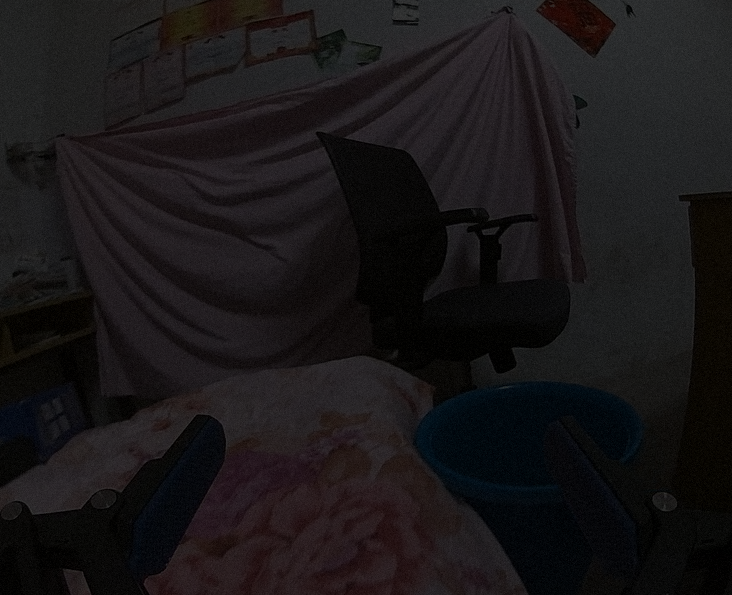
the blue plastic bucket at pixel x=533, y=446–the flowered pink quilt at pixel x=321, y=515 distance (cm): 39.3
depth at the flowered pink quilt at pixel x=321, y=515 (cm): 23.6
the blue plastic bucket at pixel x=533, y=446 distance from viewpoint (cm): 50.2
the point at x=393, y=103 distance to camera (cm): 121.4
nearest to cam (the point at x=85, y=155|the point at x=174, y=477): point at x=174, y=477
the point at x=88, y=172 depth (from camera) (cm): 115.8
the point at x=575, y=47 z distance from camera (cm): 120.5
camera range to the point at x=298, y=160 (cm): 121.6
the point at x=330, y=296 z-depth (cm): 125.7
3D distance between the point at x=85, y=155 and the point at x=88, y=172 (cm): 9.1
